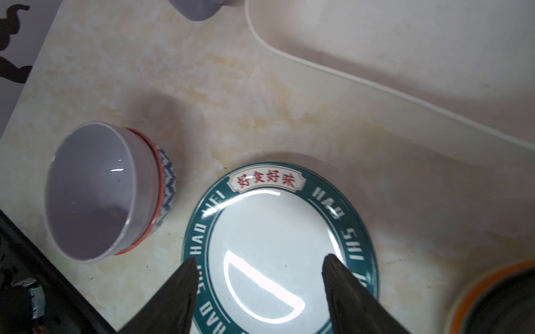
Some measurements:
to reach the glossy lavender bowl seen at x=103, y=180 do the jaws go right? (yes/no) No.
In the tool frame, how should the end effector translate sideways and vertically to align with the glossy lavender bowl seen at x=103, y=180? Left by 183 millimeters / down by 31 millimeters.
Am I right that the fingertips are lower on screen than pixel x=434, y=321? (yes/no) No.
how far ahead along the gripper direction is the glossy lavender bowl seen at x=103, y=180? 126 millimeters.
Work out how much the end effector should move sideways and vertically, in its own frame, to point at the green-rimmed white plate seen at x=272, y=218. Right by 13 millimeters / down by 54 millimeters.
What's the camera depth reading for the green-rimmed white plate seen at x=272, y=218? 200 millimeters.
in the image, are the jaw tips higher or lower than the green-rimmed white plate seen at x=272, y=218 Lower.
